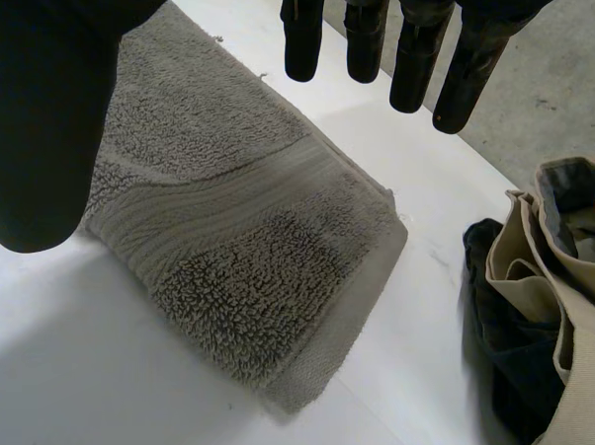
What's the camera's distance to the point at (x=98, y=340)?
13.0 cm.
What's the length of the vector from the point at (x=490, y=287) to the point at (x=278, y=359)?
17.8 cm.
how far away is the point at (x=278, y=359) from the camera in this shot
16.2 cm.
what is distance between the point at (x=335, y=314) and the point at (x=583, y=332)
10.4 cm.
